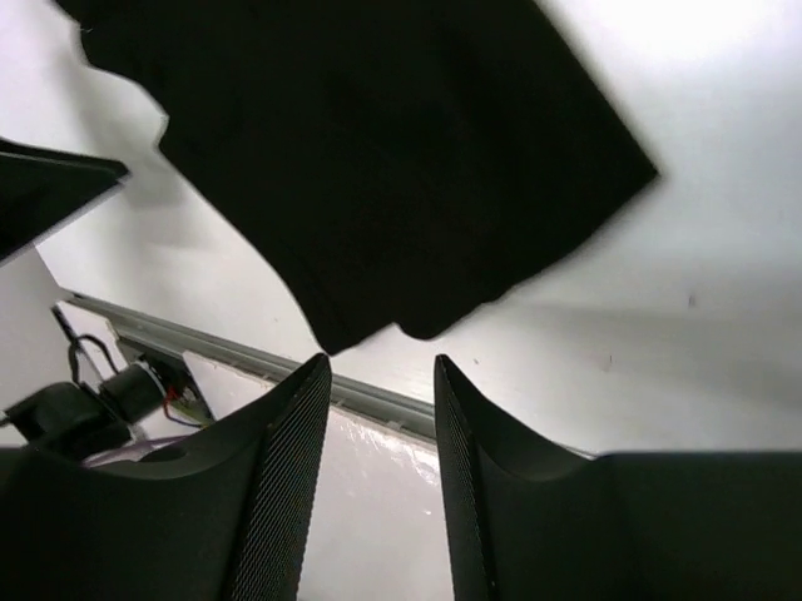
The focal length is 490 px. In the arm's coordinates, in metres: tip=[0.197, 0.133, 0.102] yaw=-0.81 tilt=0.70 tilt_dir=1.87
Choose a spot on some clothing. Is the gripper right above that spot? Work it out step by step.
Clothing: at (410, 153)
Going straight down, the gripper lands at: (492, 271)
Error right in the picture ≈ -0.036 m
Error up in the picture ≈ 0.042 m
Picture right, in the arm's axes = (cos(yaw), sin(yaw)) = (cos(-0.81), sin(-0.81)) = (0.689, -0.724)
Picture up, in the arm's axes = (-sin(yaw), cos(yaw)) = (0.724, 0.689)
Move = error right × picture right + error up × picture up = -0.036 × (0.689, -0.724) + 0.042 × (0.724, 0.689) = (0.006, 0.055) m
Target = tip + move = (0.197, 0.133) + (0.006, 0.055) = (0.203, 0.188) m
Distance to move = √(0.006² + 0.055²) = 0.055 m
Lined up (within 0.02 m)? 0.055 ≥ 0.02, so no
